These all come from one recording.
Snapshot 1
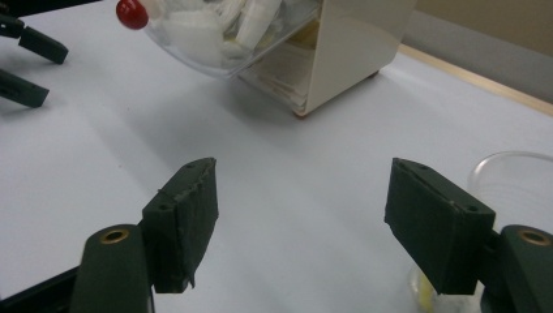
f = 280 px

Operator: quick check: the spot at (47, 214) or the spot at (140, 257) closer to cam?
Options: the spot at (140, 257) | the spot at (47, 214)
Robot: the spot at (140, 257)
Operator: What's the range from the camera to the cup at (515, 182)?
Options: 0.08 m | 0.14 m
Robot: 0.14 m
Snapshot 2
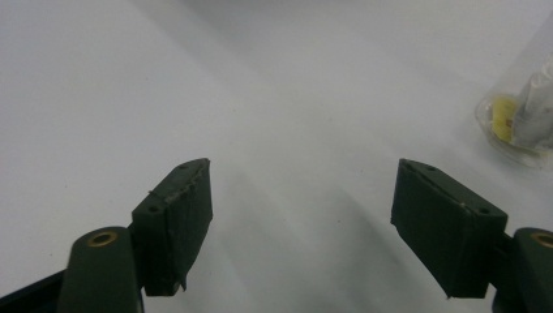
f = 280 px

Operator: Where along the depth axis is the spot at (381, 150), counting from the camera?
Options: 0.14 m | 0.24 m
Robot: 0.14 m
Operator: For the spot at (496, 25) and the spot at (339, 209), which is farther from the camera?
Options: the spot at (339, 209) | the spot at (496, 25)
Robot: the spot at (496, 25)
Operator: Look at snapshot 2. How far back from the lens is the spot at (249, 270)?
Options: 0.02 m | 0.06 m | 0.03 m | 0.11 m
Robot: 0.11 m
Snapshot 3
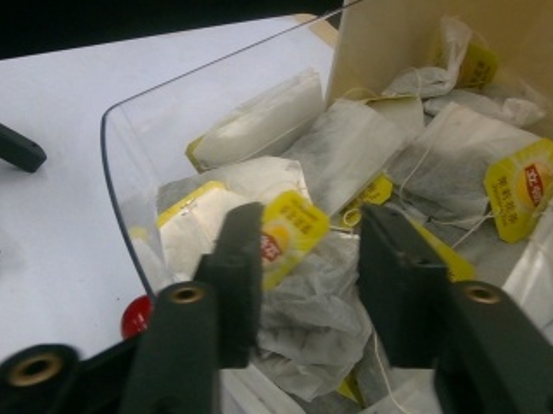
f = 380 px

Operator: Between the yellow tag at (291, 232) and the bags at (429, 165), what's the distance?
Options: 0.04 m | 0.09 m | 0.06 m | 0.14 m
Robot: 0.06 m
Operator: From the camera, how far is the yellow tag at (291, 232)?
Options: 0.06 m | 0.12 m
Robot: 0.12 m
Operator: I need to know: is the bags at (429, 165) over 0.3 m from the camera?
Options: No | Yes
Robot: No
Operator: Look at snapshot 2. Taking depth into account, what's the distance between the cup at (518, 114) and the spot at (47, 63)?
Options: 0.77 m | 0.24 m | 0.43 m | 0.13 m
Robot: 0.24 m
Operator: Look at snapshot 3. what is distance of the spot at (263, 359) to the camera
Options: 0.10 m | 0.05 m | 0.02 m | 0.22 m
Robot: 0.10 m
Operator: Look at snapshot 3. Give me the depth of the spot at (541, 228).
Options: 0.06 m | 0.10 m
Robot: 0.10 m
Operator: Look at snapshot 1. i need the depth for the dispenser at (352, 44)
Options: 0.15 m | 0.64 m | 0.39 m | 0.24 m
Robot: 0.24 m
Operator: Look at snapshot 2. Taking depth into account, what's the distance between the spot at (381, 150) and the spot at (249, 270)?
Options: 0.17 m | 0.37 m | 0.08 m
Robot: 0.08 m
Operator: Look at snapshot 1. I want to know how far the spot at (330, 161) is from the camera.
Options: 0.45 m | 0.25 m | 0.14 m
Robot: 0.25 m
